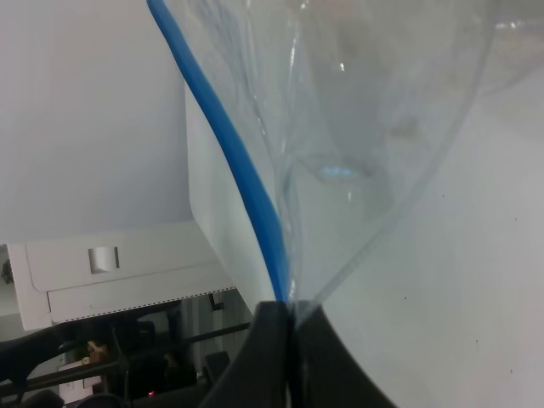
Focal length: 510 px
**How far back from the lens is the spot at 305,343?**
95 mm.

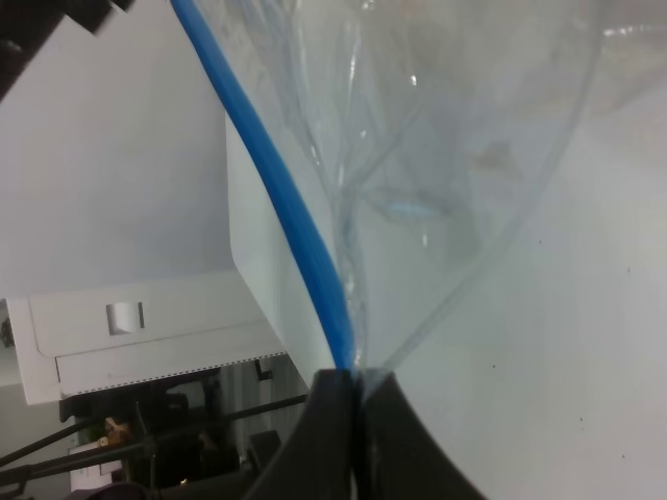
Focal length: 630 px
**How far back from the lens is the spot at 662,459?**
212 mm.

